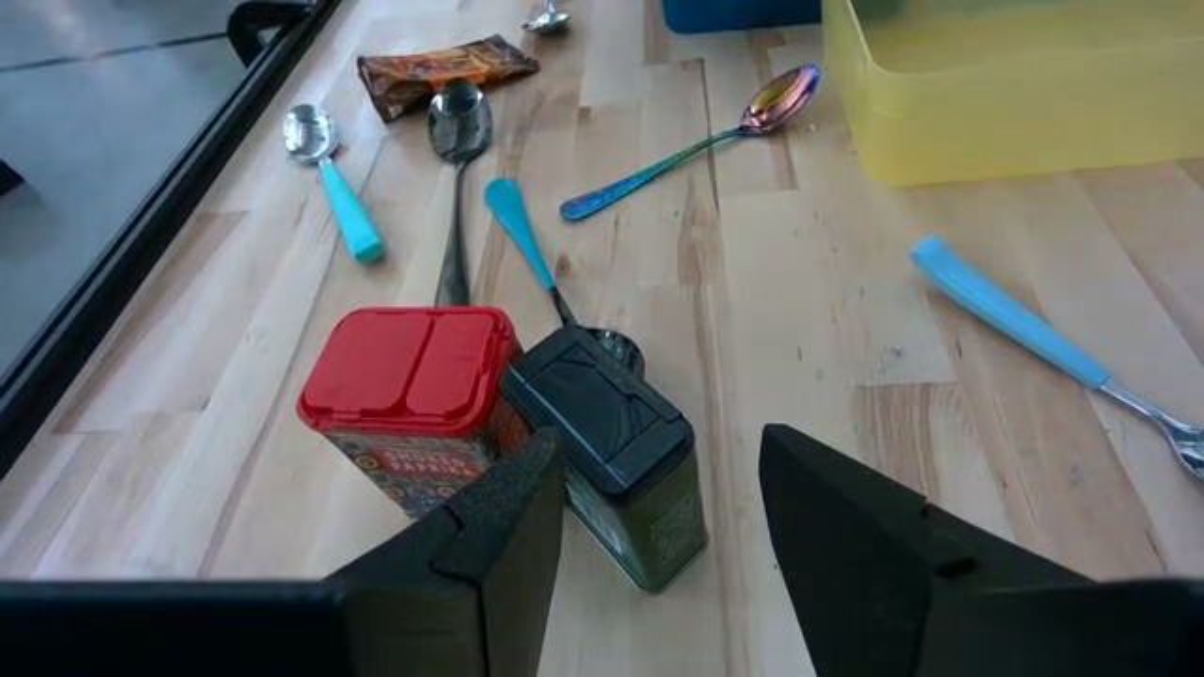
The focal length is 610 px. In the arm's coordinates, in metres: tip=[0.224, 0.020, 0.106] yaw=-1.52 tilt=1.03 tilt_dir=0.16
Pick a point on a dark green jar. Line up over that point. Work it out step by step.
Dark green jar: pixel (621, 461)
Where the gripper would land: (704, 625)
Offset right in the picture ≈ -0.014 m
Offset up in the picture ≈ 0.021 m
Picture right, in the arm's axes = (cos(yaw), sin(yaw)) = (cos(-1.52), sin(-1.52)) = (0.051, -0.999)
Picture up, in the arm's axes = (-sin(yaw), cos(yaw)) = (0.999, 0.051)
Move = offset right × picture right + offset up × picture up = -0.014 × (0.051, -0.999) + 0.021 × (0.999, 0.051) = (0.020, 0.015) m
Target = tip + move = (0.224, 0.020) + (0.020, 0.015) = (0.244, 0.035) m
Length of the move = √(0.020² + 0.015²) = 0.025 m
Already lined up (within 0.02 m)? 0.025 ≥ 0.02, so no
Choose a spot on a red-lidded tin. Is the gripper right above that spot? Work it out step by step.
Red-lidded tin: pixel (418, 407)
Where the gripper would land: (704, 625)
Offset right in the picture ≈ -0.075 m
Offset up in the picture ≈ 0.045 m
Picture right, in the arm's axes = (cos(yaw), sin(yaw)) = (cos(-1.52), sin(-1.52)) = (0.051, -0.999)
Picture up, in the arm's axes = (-sin(yaw), cos(yaw)) = (0.999, 0.051)
Move = offset right × picture right + offset up × picture up = -0.075 × (0.051, -0.999) + 0.045 × (0.999, 0.051) = (0.041, 0.077) m
Target = tip + move = (0.224, 0.020) + (0.041, 0.077) = (0.265, 0.097) m
Length of the move = √(0.041² + 0.077²) = 0.087 m
Lined up (within 0.02 m)? 0.087 ≥ 0.02, so no
